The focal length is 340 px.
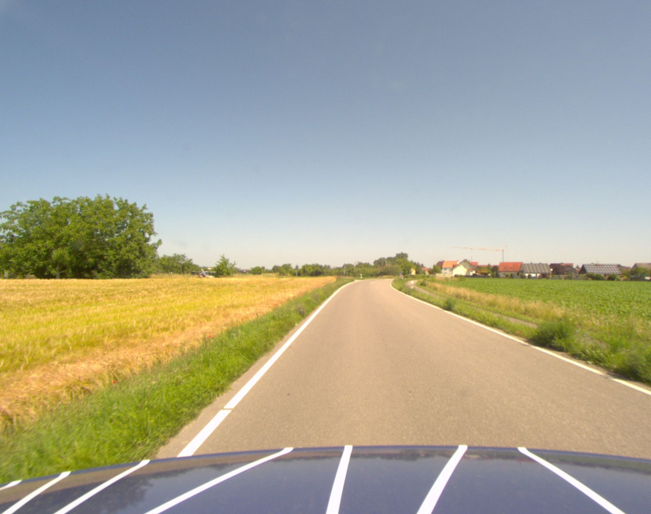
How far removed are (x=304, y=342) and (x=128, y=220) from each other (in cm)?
4089

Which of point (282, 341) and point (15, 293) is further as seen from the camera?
point (15, 293)

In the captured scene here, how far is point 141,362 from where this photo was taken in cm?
638

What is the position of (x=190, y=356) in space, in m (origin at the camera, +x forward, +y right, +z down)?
(7.21, -2.80, 2.12)

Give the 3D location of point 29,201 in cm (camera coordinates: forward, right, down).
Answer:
(3960, -3182, -580)

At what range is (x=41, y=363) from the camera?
22.1 feet

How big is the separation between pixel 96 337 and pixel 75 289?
23069 mm

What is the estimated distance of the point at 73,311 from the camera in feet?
53.5

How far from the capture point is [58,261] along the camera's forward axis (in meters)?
42.6

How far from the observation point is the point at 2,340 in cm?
1041

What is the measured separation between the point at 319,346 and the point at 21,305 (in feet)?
60.3

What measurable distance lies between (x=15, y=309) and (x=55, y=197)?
30581mm

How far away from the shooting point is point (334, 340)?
8354 mm

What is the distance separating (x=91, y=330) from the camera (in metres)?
11.4

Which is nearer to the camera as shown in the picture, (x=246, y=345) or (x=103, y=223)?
(x=246, y=345)

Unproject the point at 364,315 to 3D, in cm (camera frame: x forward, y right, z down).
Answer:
(1288, 157, 231)

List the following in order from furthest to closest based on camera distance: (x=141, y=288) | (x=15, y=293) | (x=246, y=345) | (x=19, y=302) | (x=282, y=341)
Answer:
1. (x=141, y=288)
2. (x=15, y=293)
3. (x=19, y=302)
4. (x=282, y=341)
5. (x=246, y=345)

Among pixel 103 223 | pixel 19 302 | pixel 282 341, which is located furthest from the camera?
pixel 103 223

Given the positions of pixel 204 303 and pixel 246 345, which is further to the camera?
pixel 204 303

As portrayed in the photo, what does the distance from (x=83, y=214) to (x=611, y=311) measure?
5048cm

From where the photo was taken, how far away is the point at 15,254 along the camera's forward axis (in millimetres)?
39751

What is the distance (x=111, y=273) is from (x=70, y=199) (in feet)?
33.5

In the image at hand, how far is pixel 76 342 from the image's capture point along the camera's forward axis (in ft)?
28.5
